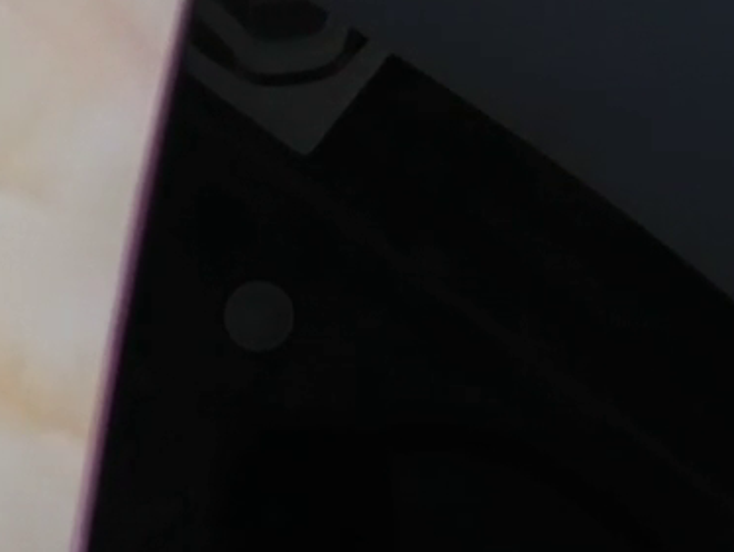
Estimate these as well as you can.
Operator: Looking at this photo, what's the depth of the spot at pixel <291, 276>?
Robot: Depth: 3.9 inches.
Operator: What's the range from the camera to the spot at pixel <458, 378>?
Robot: Its depth is about 3.8 inches.
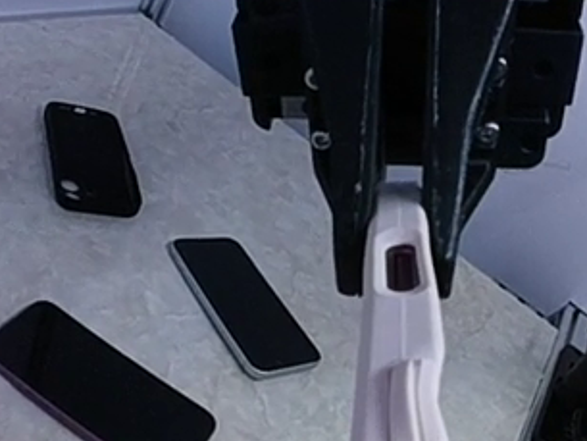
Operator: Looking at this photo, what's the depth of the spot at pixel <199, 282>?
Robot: Depth: 21.0 inches.
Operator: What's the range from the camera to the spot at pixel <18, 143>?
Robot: Its depth is about 22.6 inches.
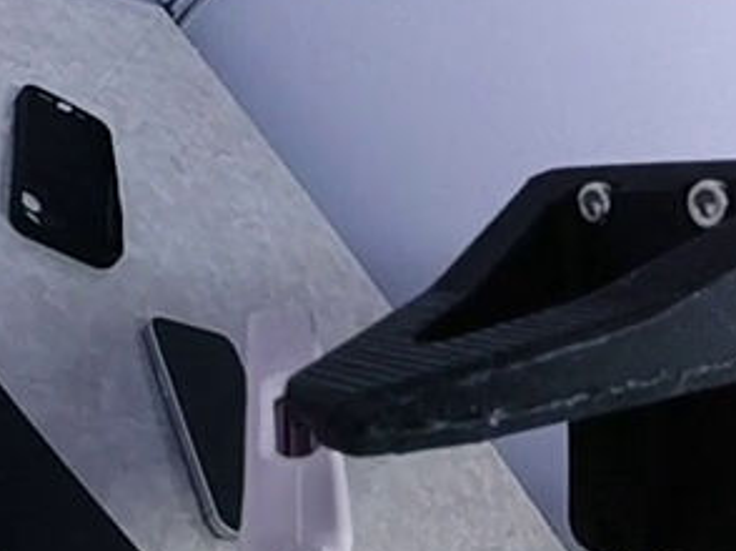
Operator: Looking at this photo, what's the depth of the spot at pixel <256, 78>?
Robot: Depth: 37.3 inches.
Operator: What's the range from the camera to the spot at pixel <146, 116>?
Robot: Its depth is about 27.4 inches.
